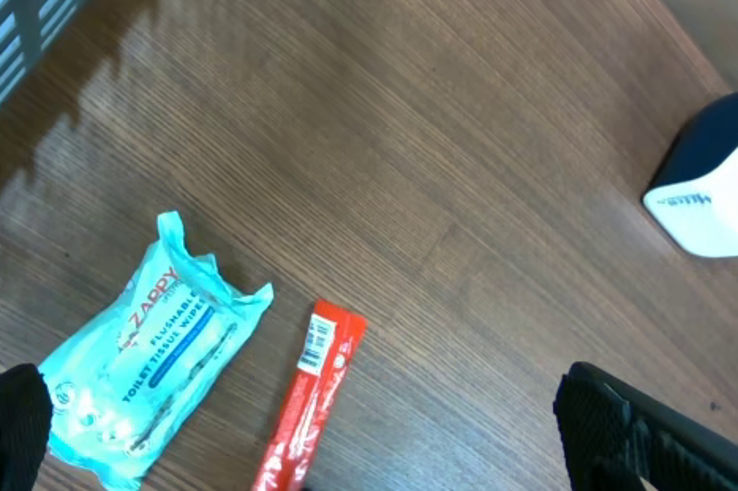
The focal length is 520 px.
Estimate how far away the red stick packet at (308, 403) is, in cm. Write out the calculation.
Actual size ≈ 2.7 cm
Edge pixels: (287, 396), (329, 411)
Apparent size = √((329 - 287)² + (411 - 396)²) = 45 px
Depth = focal length × actual size / apparent size = 520 × 2.7 / 45 = 31.2 cm
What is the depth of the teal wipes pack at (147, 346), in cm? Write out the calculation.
Actual size ≈ 11.8 cm
Edge pixels: (64, 460), (212, 258)
Apparent size = √((212 - 64)² + (460 - 258)²) = 250 px
Depth = focal length × actual size / apparent size = 520 × 11.8 / 250 = 24.5 cm
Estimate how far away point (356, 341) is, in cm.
31.2
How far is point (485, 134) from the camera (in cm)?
36.3
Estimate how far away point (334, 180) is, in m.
0.320
